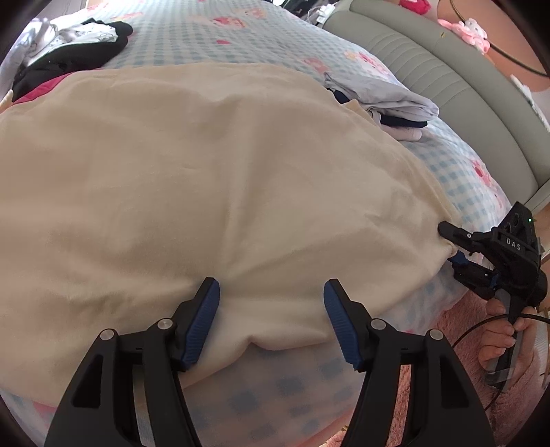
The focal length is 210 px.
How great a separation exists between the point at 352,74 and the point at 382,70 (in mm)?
240

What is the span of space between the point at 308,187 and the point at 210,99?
0.100 meters

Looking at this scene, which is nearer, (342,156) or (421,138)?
(342,156)

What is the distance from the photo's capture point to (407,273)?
0.463ft

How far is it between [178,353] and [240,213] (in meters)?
0.079

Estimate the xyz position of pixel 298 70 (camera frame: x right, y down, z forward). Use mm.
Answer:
(59, -322, 340)

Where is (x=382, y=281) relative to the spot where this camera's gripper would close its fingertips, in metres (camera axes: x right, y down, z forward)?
(0.080, 0.003, 0.001)

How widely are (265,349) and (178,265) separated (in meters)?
0.062

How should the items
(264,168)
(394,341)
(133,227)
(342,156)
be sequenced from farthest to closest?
(342,156) → (264,168) → (133,227) → (394,341)

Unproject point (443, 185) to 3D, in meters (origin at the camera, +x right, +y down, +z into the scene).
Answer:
(0.302, -0.075, 0.269)

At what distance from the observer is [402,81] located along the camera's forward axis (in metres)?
0.604

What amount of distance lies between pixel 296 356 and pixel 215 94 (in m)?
0.190

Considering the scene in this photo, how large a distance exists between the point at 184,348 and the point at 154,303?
34mm

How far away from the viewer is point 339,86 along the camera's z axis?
30.0 cm

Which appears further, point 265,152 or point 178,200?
point 265,152

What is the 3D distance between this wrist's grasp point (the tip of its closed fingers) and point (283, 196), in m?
0.056

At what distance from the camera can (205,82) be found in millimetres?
147

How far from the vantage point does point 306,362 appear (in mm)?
103

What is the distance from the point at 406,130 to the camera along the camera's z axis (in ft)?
1.023

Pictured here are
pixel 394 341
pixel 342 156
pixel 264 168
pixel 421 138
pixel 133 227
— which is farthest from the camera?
pixel 421 138

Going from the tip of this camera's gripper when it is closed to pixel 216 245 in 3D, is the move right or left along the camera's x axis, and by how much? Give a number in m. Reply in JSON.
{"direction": "left", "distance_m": 0.028}

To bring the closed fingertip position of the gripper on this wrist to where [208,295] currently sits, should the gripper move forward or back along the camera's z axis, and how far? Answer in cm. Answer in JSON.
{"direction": "back", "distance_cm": 4.0}

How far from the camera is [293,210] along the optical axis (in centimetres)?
12.9

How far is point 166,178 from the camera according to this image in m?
0.109

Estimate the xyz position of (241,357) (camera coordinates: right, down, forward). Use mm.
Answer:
(-14, 66, 94)

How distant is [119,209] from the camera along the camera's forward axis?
9.3 cm

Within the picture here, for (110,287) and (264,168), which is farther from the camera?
(264,168)
